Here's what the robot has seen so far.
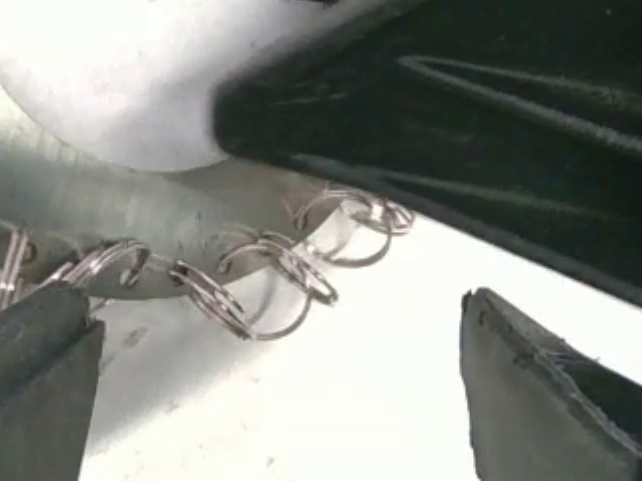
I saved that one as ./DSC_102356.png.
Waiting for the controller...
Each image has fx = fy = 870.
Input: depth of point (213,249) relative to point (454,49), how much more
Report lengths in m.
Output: Point (213,249) sits deeper in the scene than point (454,49), by 0.07 meters.
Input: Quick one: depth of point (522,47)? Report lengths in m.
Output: Point (522,47) appears at a camera distance of 0.12 meters.
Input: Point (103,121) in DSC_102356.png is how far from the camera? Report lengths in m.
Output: From where the picture was taken, point (103,121) in DSC_102356.png is about 0.17 meters away.
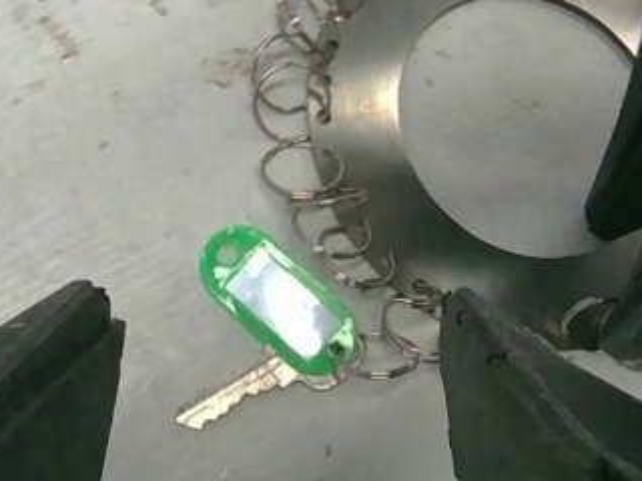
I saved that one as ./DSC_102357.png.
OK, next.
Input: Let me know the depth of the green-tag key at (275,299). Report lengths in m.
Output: The camera is separated from the green-tag key at (275,299) by 0.24 meters.
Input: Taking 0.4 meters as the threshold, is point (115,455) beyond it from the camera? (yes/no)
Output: no
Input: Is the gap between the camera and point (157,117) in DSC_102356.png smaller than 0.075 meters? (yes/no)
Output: no
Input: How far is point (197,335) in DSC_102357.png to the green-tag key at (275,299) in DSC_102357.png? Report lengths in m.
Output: From point (197,335) in DSC_102357.png to the green-tag key at (275,299) in DSC_102357.png it is 0.02 meters.
